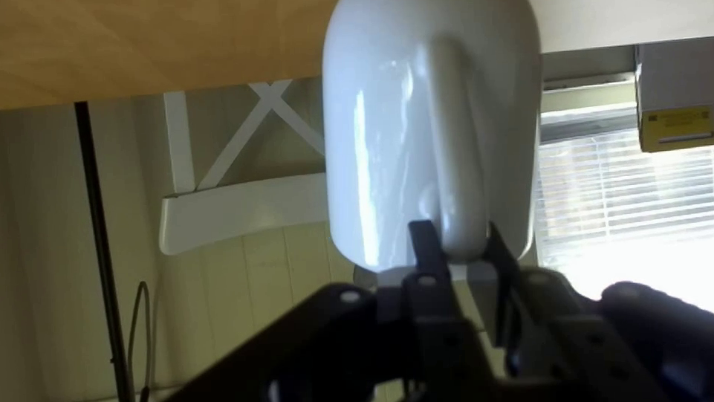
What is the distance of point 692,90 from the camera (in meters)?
1.095

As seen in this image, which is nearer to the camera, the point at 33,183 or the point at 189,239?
the point at 189,239

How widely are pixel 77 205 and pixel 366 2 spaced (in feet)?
3.307

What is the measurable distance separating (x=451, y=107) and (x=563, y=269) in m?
1.201

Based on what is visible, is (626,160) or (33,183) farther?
(626,160)

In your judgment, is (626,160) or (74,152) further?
(626,160)

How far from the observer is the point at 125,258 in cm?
102.6

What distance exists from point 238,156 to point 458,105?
0.800 meters

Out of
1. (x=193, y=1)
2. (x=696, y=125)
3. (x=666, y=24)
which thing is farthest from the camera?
(x=696, y=125)

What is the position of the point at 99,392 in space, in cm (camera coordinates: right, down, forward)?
(-50.2, 37.3, 107.3)

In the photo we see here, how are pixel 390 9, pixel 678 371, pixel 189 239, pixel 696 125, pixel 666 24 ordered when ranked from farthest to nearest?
pixel 696 125, pixel 189 239, pixel 666 24, pixel 390 9, pixel 678 371

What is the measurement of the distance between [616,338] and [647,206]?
130.9 centimetres

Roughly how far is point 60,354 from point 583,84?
1.166m

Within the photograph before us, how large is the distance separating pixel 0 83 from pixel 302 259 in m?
0.804

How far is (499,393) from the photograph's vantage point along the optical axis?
0.282ft

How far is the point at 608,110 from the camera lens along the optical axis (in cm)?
118.6

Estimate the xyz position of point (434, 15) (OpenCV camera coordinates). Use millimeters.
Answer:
(23, -56, 163)

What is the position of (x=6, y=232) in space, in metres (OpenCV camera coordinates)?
(-0.628, 0.057, 0.979)

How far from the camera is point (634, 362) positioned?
0.092 meters

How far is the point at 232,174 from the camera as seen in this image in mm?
925

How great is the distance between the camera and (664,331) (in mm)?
110

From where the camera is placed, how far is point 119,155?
3.332ft

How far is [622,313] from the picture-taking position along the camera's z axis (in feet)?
0.380
